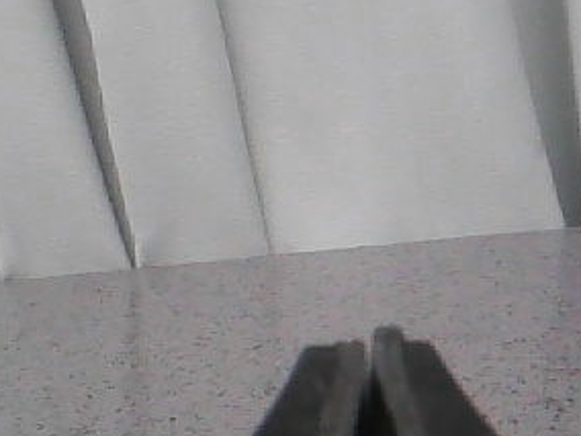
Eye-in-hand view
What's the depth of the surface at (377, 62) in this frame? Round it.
62 centimetres

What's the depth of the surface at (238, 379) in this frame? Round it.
47 centimetres

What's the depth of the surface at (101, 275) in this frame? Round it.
66 centimetres

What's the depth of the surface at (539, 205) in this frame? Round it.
64 centimetres

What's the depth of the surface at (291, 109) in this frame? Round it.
65 centimetres

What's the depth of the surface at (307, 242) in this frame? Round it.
66 centimetres

